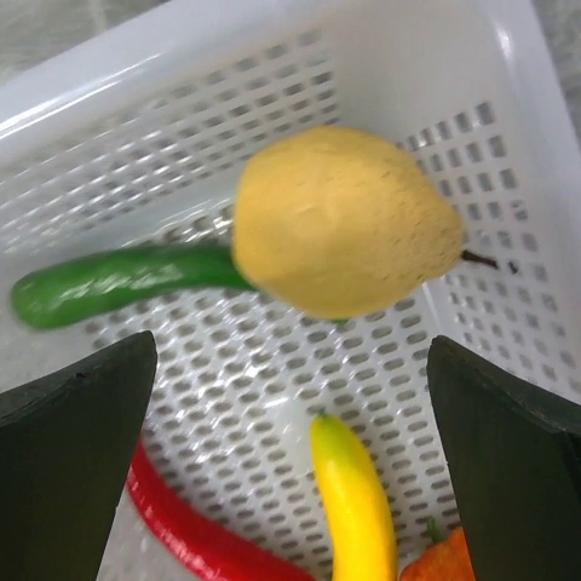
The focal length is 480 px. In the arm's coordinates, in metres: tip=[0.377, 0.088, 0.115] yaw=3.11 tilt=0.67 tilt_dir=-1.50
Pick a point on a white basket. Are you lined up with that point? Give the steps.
White basket: at (119, 144)
Going straight down, the gripper lands at: (300, 317)
Gap right in the image ≈ -0.061 m
Gap up in the image ≈ 0.064 m
Image right, in the arm's axes = (cos(yaw), sin(yaw)) = (cos(3.11), sin(3.11)) = (-1.000, 0.032)
Image up, in the arm's axes = (-sin(yaw), cos(yaw)) = (-0.032, -1.000)
Move = gap right · image right + gap up · image up = -0.061 · (-1.000, 0.032) + 0.064 · (-0.032, -1.000) = (0.059, -0.066) m
Goal = tip + move = (0.377, 0.088) + (0.059, -0.066) = (0.436, 0.022) m
Distance to move = √(0.059² + (-0.066)²) = 0.089 m
Lined up (within 0.02 m)? 0.089 ≥ 0.02, so no
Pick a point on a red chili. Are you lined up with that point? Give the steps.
Red chili: at (216, 556)
Going straight down, the gripper lands at: (300, 317)
Gap right in the image ≈ -0.050 m
Gap up in the image ≈ -0.144 m
Image right, in the arm's axes = (cos(yaw), sin(yaw)) = (cos(3.11), sin(3.11)) = (-1.000, 0.032)
Image up, in the arm's axes = (-sin(yaw), cos(yaw)) = (-0.032, -1.000)
Move = gap right · image right + gap up · image up = -0.050 · (-1.000, 0.032) + (-0.144) · (-0.032, -1.000) = (0.055, 0.142) m
Goal = tip + move = (0.377, 0.088) + (0.055, 0.142) = (0.432, 0.230) m
Distance to move = √(0.055² + 0.142²) = 0.152 m
Lined up (within 0.02 m)? 0.152 ≥ 0.02, so no
